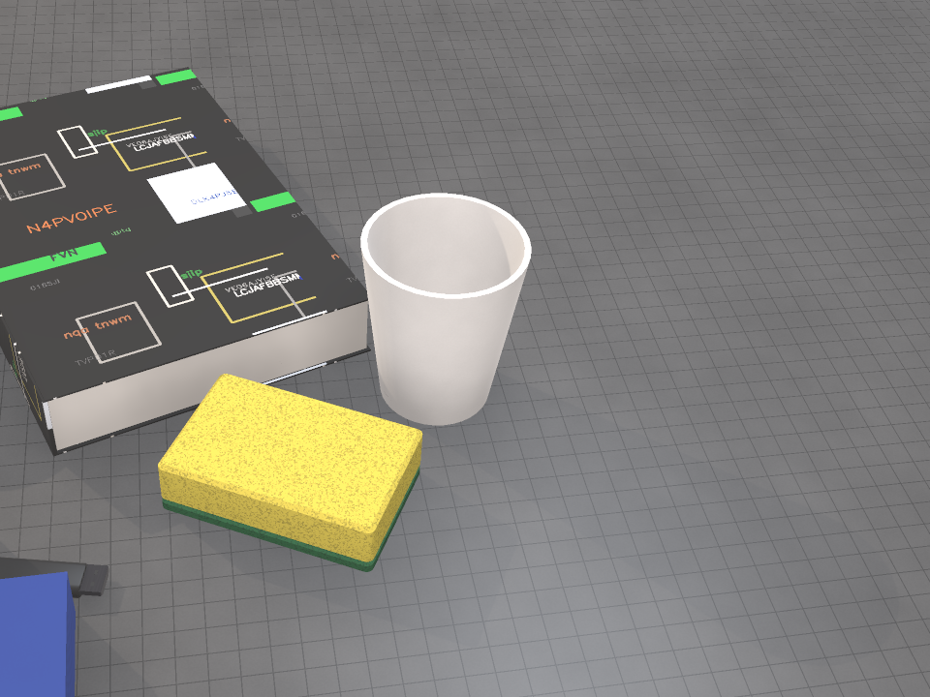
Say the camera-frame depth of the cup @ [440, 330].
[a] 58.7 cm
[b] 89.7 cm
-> [a]
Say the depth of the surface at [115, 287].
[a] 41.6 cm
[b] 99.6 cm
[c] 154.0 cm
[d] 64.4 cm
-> [d]
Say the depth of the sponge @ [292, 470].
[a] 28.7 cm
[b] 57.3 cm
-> [b]
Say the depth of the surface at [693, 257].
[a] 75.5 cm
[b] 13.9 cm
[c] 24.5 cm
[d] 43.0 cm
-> [a]
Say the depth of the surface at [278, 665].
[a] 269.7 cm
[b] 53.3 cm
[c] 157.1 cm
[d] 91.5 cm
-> [b]
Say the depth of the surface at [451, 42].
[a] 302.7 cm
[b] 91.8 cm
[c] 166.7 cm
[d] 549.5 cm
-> [b]
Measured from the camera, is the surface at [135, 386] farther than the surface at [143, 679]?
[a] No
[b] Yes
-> [b]
